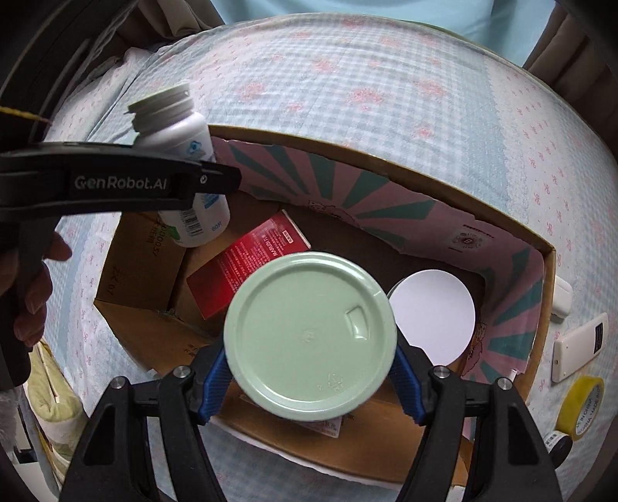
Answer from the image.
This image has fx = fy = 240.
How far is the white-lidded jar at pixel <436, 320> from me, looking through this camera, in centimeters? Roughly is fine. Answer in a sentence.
The depth is 14 cm.
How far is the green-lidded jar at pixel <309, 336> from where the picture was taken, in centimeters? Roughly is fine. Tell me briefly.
About 9 cm from the camera.
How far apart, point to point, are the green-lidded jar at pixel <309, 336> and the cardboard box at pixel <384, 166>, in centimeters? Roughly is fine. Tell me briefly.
Around 10 cm.
